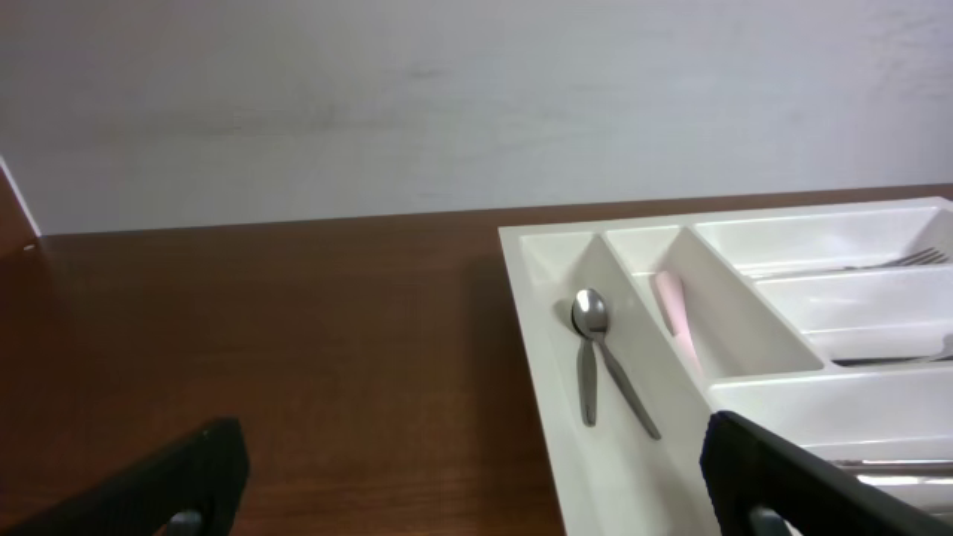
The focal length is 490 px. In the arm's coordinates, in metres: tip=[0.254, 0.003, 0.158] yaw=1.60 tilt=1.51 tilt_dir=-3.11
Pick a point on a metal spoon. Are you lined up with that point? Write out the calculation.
Metal spoon: at (590, 314)
Where the gripper would land if lowered straight down: below the picture
Offset right in the picture: about 0.084 m
Offset up in the picture: about 0.253 m
Picture right, in the arm's axes = (cos(yaw), sin(yaw)) = (cos(1.60), sin(1.60)) = (-0.029, 1.000)
Picture up, in the arm's axes = (-sin(yaw), cos(yaw)) = (-1.000, -0.029)
Move = offset right * picture right + offset up * picture up = 0.084 * (-0.029, 1.000) + 0.253 * (-1.000, -0.029) = (-0.255, 0.077) m
Target = tip + move = (0.254, 0.003) + (-0.255, 0.077) = (-0.001, 0.080) m
Length of the move = sqrt((-0.255)^2 + 0.077^2) = 0.266 m
Lined up (within 0.02 m)? 0.266 >= 0.02, so no
